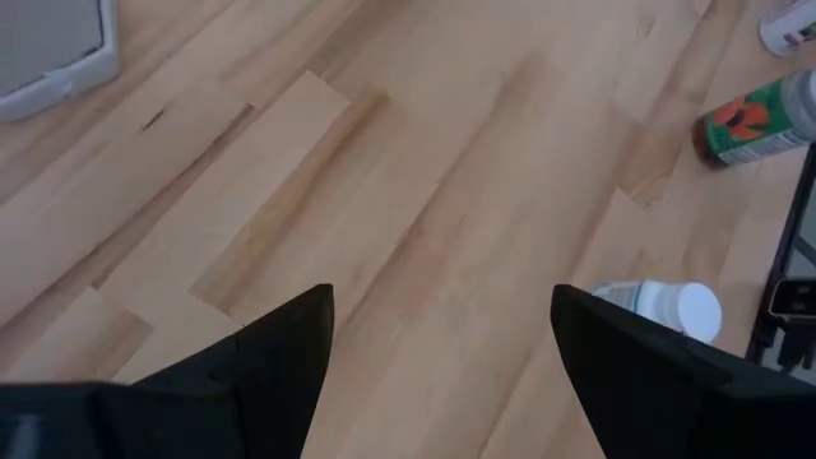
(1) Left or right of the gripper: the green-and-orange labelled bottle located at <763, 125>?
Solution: Right
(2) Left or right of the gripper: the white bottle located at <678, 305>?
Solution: Right
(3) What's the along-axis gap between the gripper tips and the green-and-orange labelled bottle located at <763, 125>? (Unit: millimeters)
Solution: 282 millimeters
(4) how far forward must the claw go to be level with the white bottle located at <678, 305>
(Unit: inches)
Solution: 5.7 inches
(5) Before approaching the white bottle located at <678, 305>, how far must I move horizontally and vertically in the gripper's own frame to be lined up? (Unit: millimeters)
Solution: Right by 169 millimeters / down by 84 millimeters
